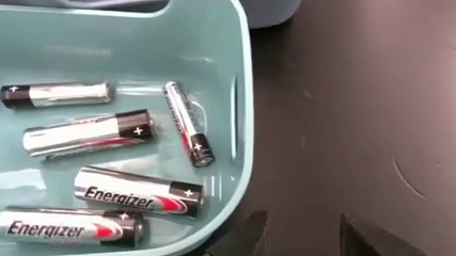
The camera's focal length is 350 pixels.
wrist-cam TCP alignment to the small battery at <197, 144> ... left by 4 centimetres; up by 1 centimetre
